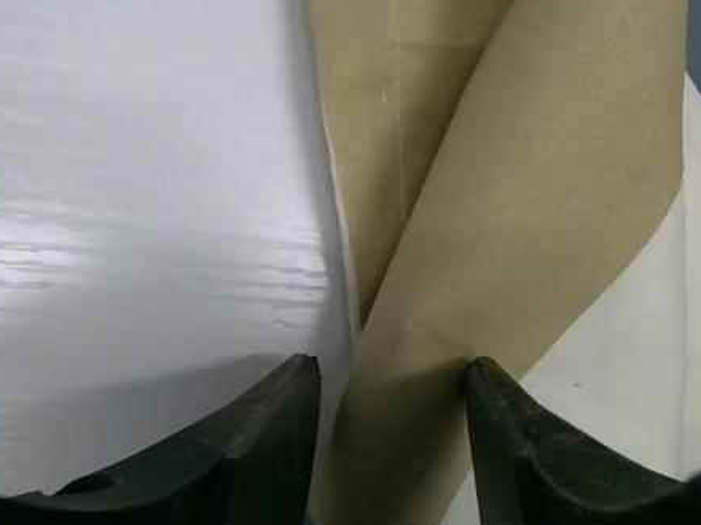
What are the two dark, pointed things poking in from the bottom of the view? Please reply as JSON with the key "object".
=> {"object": "gripper fingers"}
What's the distance from my viewpoint to the spot at <588, 150>? A rough figure will do.
=> The depth is 145 mm.
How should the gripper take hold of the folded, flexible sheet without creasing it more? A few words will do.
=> Pinch it gently near an edge
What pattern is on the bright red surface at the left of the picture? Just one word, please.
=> White
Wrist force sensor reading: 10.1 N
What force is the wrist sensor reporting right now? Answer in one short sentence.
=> The wrist sensor is reporting a force of 10.1 N.
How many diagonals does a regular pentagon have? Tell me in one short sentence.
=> A regular pentagon has five diagonals.
